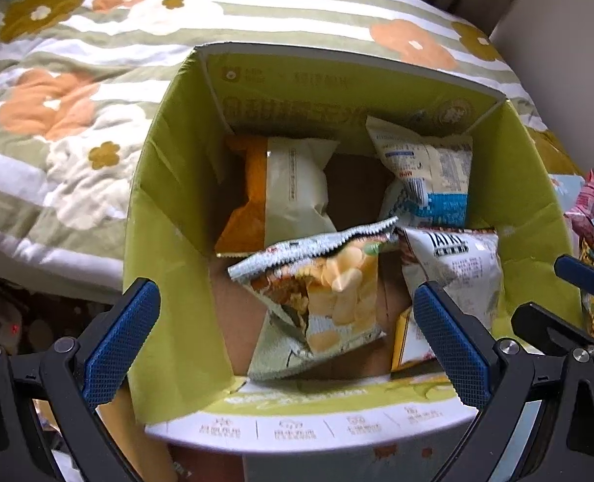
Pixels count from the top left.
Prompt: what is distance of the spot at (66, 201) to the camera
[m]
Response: Measured from the camera, the spot at (66, 201) is 0.430 m away.

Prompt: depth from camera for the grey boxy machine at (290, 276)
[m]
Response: This photo doesn't show any grey boxy machine.

